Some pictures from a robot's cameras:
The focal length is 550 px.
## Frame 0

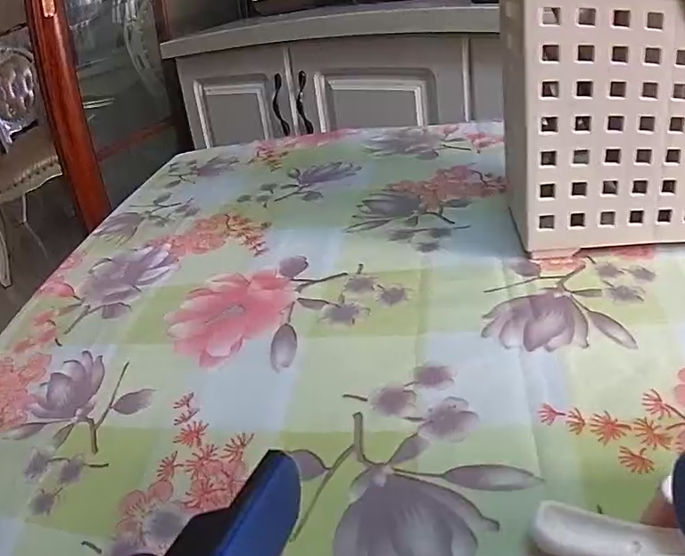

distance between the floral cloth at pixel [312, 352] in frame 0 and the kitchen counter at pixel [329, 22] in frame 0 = 814 millimetres
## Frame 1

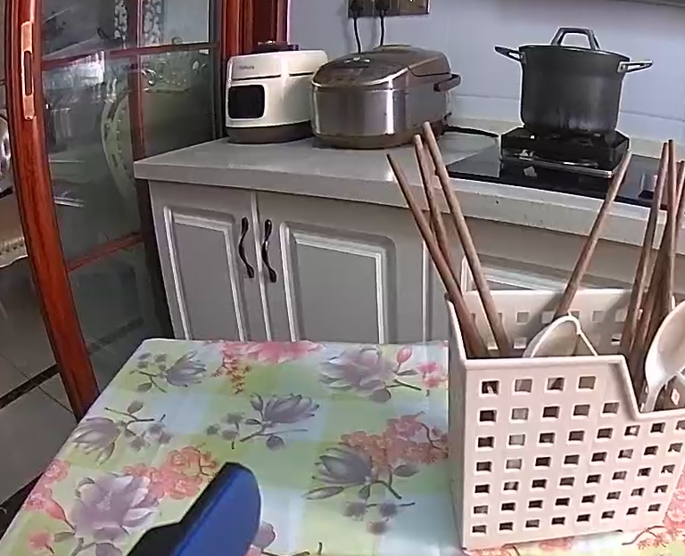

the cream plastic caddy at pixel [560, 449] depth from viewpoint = 275 millimetres
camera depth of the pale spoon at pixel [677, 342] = 289 millimetres
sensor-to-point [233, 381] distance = 528 millimetres
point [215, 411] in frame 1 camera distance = 483 millimetres
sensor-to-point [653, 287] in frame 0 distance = 248 millimetres
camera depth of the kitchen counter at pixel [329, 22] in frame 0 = 909 millimetres
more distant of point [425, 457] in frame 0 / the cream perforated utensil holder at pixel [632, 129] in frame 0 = the cream perforated utensil holder at pixel [632, 129] in frame 0
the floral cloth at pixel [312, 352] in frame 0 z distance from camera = 254 millimetres
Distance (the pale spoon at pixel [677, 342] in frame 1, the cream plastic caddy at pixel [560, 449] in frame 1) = 103 millimetres
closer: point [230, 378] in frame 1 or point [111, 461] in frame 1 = point [111, 461] in frame 1
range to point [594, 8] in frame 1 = 1085 millimetres
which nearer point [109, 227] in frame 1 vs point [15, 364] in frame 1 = point [109, 227] in frame 1
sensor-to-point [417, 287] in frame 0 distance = 285 millimetres
